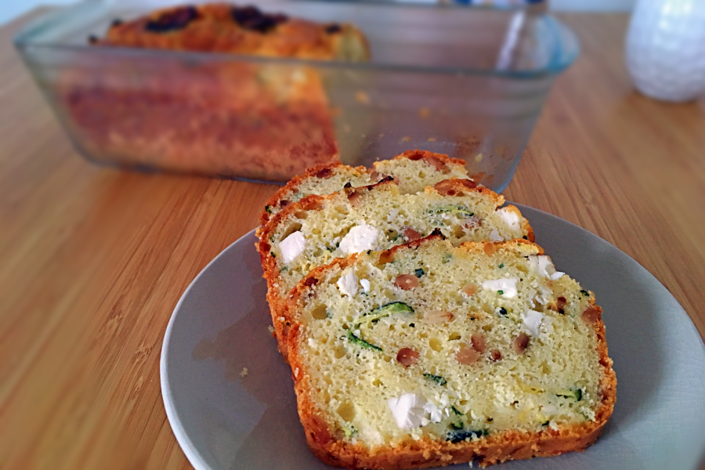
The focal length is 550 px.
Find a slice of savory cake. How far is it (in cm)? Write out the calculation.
Pixel: (374, 229)
Endpoints: (259, 252), (515, 207)
Span in the image = √((515 - 259)² + (252 - 207)²) = 260 px
Physical span ≈ 9.4 cm
Distance from the camera = focal length × physical span / span in the image = 550 × 9.4 / 260 = 19.9 cm
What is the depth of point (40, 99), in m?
0.123
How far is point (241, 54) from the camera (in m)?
0.144
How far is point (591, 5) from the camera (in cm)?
18.0
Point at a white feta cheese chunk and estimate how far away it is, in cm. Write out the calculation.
Pixel: (413, 411)
Endpoints: (387, 405), (442, 417)
Span in the image = √((442 - 387)² + (417 - 405)²) = 56 px
Physical span ≈ 1.6 cm
Distance from the camera = focal length × physical span / span in the image = 550 × 1.6 / 56 = 15.7 cm
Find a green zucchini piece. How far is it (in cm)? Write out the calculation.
Pixel: (453, 210)
Endpoints: (428, 209), (474, 212)
Span in the image = √((474 - 428)² + (212 - 209)²) = 46 px
Physical span ≈ 1.7 cm
Distance from the camera = focal length × physical span / span in the image = 550 × 1.7 / 46 = 20.3 cm
